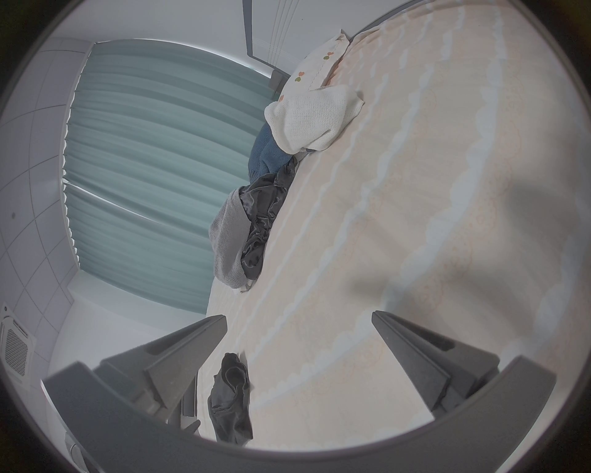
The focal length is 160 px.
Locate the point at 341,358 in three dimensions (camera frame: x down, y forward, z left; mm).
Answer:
(96, 105, -37)

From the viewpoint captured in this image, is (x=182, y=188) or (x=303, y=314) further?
(x=182, y=188)

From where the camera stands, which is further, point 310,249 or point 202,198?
point 202,198

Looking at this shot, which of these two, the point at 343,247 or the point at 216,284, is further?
the point at 216,284

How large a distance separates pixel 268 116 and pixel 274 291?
0.278 m

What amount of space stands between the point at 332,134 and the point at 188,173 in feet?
5.089

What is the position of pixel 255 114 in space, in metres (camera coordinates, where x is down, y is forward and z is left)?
(-1.058, 1.147, 0.342)

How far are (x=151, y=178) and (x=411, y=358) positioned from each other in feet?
6.318

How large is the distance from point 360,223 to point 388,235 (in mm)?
33

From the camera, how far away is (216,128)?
1.126m

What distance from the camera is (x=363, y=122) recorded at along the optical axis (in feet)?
0.575

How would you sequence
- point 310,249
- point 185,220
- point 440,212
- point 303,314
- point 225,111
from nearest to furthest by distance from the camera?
point 440,212, point 303,314, point 310,249, point 225,111, point 185,220

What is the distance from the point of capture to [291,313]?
18.6 cm

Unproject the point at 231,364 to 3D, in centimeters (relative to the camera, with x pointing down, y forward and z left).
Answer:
(24.8, 24.6, 12.2)

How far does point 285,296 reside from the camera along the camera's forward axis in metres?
0.211

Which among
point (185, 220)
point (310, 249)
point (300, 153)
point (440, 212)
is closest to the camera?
point (440, 212)

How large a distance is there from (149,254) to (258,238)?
7.056ft

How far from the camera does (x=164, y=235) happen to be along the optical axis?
151.6 centimetres

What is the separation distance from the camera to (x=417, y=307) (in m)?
0.075

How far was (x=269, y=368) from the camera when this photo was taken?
0.181 m

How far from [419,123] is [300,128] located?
0.174 metres

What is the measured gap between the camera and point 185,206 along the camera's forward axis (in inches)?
56.16

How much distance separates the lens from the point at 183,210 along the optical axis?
1.442 metres
